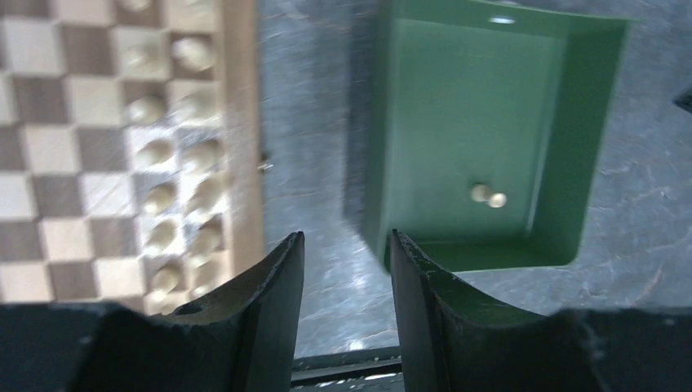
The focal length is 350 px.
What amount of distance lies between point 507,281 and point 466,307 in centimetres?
33.3

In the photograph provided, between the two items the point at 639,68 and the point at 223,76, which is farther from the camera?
the point at 639,68

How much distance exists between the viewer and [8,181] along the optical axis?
0.222 meters

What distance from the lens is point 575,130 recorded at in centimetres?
30.5

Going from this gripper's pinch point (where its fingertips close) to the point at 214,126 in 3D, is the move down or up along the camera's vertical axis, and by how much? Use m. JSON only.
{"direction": "up", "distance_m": 0.067}

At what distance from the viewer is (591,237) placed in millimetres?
380

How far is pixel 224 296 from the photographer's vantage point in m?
0.083

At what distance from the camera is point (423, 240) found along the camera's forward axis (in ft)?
1.083

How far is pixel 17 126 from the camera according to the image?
0.216 metres

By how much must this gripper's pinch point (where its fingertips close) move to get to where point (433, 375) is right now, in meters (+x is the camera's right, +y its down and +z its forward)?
(0.019, 0.019, -0.075)

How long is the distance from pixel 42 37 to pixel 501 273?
0.412 m

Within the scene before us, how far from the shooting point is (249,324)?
68mm

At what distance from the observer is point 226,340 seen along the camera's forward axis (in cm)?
5.5

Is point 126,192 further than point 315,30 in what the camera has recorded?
No

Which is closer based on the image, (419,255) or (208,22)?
(419,255)

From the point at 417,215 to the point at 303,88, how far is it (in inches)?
5.85

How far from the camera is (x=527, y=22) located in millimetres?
277

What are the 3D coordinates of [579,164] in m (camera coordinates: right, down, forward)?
(0.196, -0.028, 0.301)

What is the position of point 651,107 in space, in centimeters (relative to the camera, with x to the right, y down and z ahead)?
(30.6, -9.1, 35.6)

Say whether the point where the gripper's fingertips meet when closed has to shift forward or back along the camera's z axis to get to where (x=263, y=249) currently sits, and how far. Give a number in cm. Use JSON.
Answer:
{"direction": "forward", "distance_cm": 12.6}

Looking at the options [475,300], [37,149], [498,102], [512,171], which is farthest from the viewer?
[512,171]

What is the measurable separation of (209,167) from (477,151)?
0.750 feet

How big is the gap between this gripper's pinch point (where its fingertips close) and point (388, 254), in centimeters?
14.0

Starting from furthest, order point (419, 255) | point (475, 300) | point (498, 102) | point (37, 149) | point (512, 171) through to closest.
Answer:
1. point (512, 171)
2. point (498, 102)
3. point (37, 149)
4. point (419, 255)
5. point (475, 300)

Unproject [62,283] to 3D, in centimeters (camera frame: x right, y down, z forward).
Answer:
(-20.2, 6.1, 24.4)

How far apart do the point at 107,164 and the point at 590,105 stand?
0.370 metres

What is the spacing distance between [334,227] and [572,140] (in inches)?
8.80
